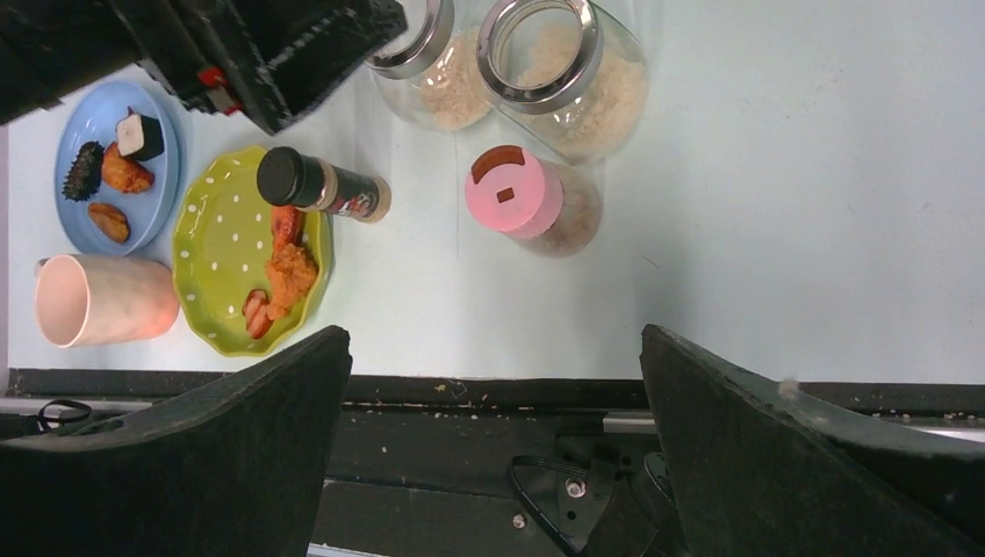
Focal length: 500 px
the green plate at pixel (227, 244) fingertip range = 0.431 m
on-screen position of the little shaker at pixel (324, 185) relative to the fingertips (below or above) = above
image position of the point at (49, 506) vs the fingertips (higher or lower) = lower
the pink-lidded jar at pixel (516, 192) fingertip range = 0.133 m
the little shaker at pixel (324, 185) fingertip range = 0.251 m
